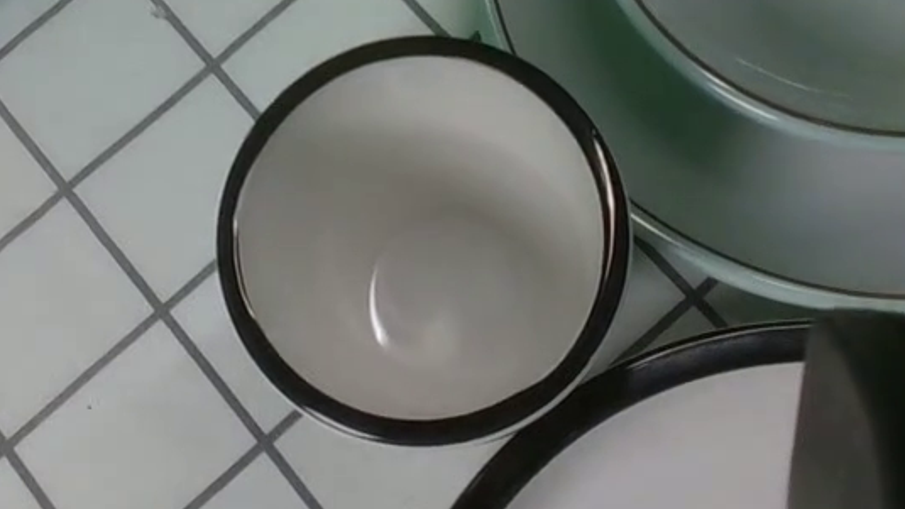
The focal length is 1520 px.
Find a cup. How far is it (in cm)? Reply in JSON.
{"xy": [420, 200], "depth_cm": 33.5}
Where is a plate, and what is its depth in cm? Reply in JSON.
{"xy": [833, 225], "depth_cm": 33.1}
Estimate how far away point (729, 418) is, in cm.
32.0
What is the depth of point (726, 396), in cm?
31.8
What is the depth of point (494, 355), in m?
0.331
